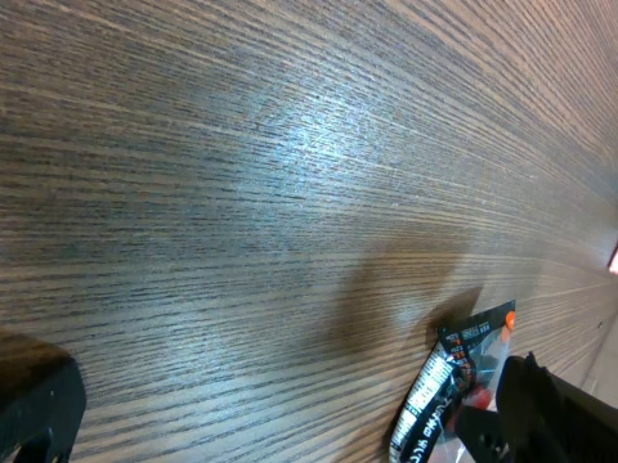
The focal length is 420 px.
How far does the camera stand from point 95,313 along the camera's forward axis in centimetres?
9.4

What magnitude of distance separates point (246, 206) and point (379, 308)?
9.2 cm

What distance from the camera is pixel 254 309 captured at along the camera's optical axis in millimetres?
129

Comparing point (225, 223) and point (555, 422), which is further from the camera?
point (225, 223)

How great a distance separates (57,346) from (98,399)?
21 mm

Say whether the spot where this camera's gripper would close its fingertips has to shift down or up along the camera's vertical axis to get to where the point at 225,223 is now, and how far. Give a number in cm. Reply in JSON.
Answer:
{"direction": "up", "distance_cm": 3.6}

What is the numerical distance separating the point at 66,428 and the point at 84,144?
6.1 cm

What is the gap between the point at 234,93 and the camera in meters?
0.099

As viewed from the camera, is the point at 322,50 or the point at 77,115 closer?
the point at 77,115

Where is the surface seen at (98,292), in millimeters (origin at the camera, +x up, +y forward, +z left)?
(-14, 92, 48)

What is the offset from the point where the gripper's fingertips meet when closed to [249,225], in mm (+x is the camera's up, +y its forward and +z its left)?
(36, 21, 12)

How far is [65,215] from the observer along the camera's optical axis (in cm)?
8.2

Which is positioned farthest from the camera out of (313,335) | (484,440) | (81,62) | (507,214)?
(507,214)

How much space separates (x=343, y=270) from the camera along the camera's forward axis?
154mm

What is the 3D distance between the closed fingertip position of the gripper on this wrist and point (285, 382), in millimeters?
63

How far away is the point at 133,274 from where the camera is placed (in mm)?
97

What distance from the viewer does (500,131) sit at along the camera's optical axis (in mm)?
201

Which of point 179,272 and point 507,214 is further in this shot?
point 507,214

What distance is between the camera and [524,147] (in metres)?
0.228

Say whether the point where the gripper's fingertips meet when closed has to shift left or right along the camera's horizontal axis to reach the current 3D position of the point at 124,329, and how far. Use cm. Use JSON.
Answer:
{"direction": "left", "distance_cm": 4.0}

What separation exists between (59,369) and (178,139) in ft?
0.183

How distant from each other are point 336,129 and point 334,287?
58mm

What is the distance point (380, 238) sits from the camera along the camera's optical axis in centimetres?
16.3

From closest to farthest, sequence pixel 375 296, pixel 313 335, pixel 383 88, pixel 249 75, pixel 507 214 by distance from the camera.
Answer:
pixel 249 75 → pixel 383 88 → pixel 313 335 → pixel 375 296 → pixel 507 214

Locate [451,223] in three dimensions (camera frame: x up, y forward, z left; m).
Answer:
(0.004, 0.199, -0.067)

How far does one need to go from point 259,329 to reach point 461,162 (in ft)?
0.378

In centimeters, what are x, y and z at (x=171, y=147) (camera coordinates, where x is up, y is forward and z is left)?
(1.9, 9.3, 3.1)
